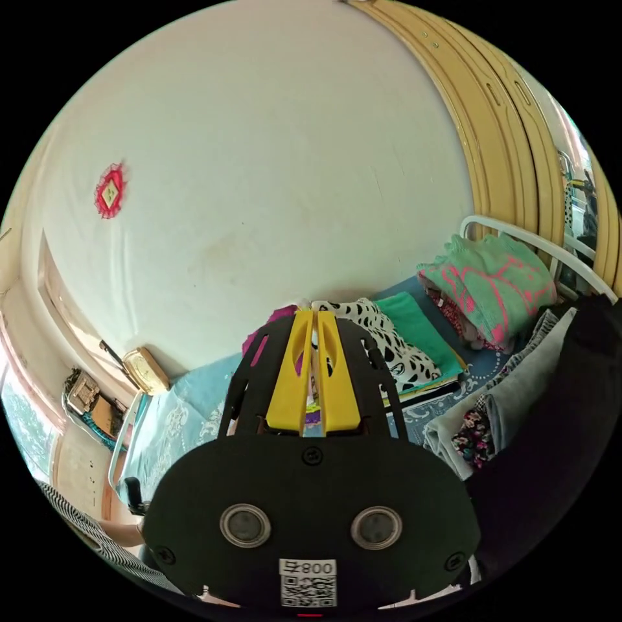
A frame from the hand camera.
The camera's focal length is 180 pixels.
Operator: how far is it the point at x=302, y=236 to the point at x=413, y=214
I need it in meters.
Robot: 0.396
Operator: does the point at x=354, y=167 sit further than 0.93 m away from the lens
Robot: no
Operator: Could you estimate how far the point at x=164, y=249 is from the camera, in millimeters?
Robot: 525
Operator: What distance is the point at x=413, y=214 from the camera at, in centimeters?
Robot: 51.9
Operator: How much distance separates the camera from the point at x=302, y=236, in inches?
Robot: 22.0
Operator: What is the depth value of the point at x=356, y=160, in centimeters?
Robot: 41.9
